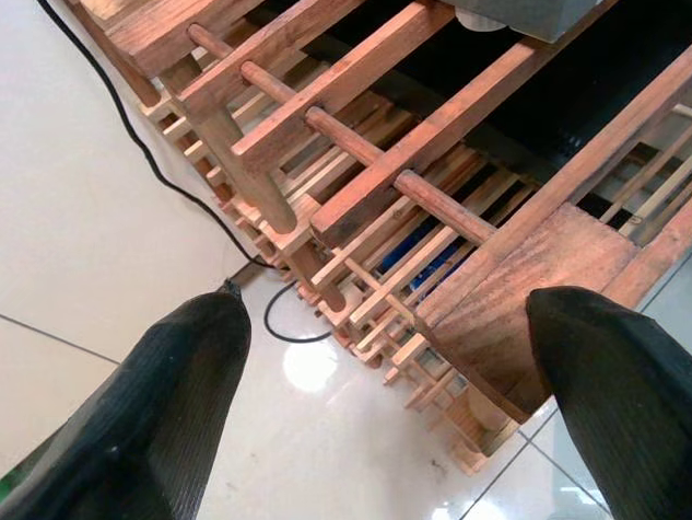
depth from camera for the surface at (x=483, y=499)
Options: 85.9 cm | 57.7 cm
57.7 cm
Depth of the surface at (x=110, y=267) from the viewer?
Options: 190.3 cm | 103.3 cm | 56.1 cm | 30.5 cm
56.1 cm
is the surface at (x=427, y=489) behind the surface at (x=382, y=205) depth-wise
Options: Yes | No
Yes
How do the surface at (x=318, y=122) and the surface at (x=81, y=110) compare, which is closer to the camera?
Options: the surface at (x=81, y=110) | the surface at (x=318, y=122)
the surface at (x=318, y=122)
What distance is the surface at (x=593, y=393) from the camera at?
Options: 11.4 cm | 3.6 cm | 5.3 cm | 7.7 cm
7.7 cm
